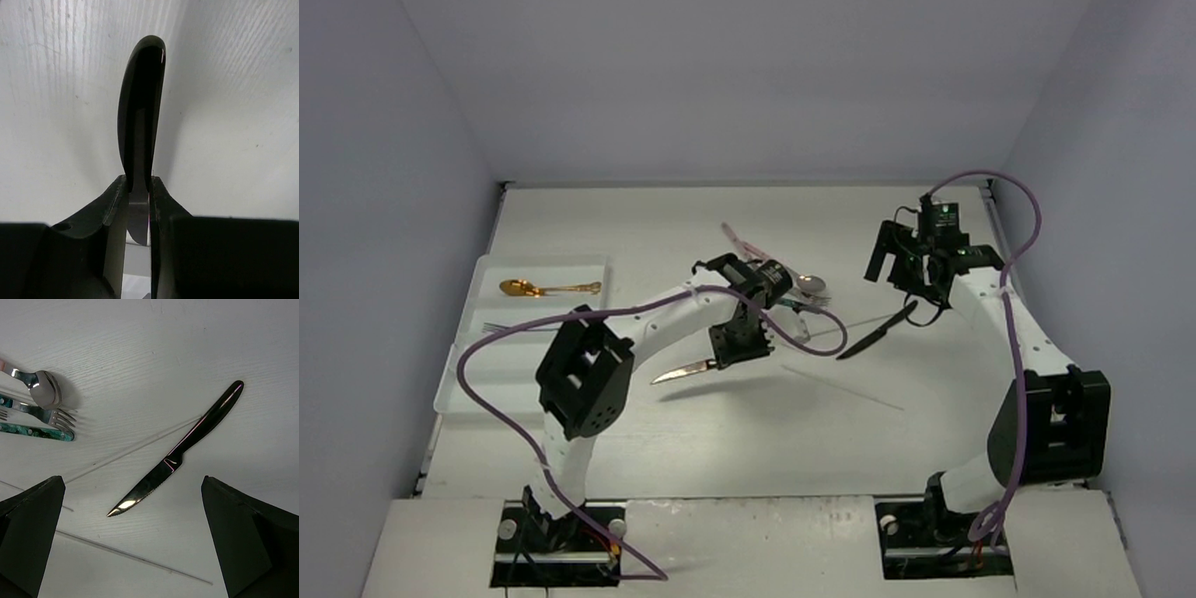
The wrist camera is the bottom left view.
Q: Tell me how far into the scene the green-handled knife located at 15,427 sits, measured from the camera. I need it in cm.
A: The distance from the camera to the green-handled knife located at 15,427 is 30.0 centimetres.
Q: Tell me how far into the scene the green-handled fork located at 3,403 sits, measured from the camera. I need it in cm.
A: The distance from the camera to the green-handled fork located at 3,403 is 29.4 centimetres.
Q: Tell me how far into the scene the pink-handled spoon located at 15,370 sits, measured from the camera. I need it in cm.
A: The distance from the camera to the pink-handled spoon located at 15,370 is 28.7 centimetres.
